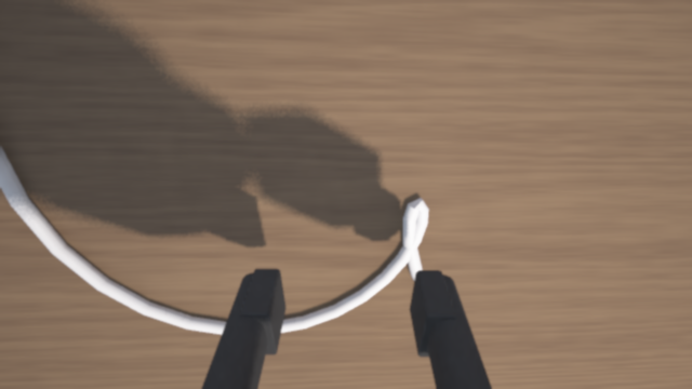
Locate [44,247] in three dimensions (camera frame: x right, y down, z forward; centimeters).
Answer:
(-14.3, 2.5, 15.1)

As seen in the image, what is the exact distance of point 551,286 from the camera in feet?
0.578

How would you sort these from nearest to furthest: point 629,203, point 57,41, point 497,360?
point 57,41 → point 629,203 → point 497,360

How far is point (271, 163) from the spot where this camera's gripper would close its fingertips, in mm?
65

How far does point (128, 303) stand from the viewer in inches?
6.17

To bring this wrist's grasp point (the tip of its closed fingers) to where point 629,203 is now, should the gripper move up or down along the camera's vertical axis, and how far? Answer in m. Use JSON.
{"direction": "up", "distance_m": 0.034}

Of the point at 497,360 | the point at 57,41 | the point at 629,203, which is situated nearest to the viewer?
the point at 57,41

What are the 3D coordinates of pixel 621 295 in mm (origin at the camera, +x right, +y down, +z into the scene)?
(157, 58, 181)

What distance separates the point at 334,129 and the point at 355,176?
0.078 ft

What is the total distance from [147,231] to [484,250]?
0.168 meters

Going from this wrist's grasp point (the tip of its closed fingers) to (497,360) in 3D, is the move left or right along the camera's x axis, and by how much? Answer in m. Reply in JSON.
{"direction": "right", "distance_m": 0.091}

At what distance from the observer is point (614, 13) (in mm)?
131

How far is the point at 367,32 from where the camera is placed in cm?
12.8

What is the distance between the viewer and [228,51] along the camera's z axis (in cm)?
12.7

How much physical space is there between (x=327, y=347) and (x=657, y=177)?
0.632 feet

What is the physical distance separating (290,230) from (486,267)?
10.5cm

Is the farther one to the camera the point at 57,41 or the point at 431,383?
the point at 431,383

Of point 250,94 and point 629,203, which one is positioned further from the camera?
point 629,203

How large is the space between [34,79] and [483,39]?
0.182 m

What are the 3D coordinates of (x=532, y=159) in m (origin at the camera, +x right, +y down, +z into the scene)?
(0.088, -0.017, 0.150)

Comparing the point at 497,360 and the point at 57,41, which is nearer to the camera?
the point at 57,41

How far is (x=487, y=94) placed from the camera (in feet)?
0.456

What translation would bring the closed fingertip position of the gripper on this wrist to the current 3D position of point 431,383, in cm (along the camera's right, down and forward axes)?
(5.2, 7.8, 6.8)

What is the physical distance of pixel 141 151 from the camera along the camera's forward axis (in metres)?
0.139

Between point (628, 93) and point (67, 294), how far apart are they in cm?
28.4

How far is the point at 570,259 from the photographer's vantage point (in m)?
0.171

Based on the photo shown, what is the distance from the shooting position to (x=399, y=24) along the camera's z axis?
128 mm
